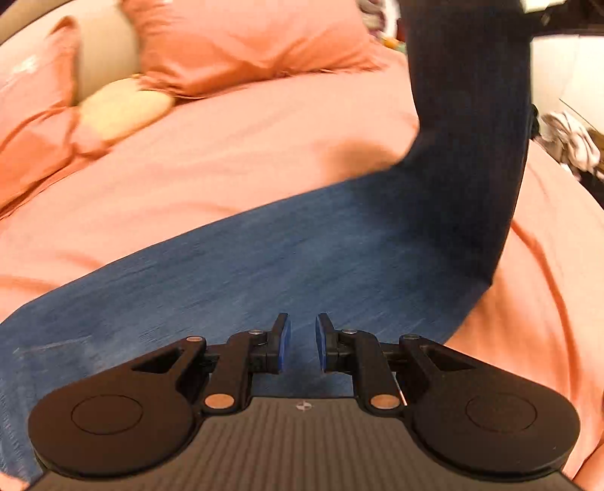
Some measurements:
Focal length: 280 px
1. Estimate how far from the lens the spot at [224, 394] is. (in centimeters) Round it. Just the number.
6
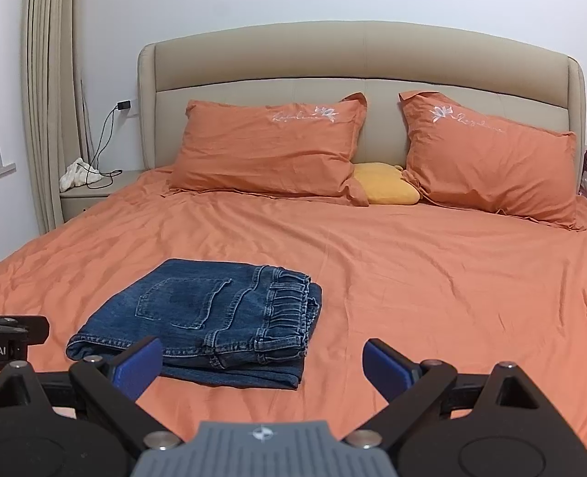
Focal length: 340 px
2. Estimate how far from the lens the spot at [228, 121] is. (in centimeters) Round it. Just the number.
117
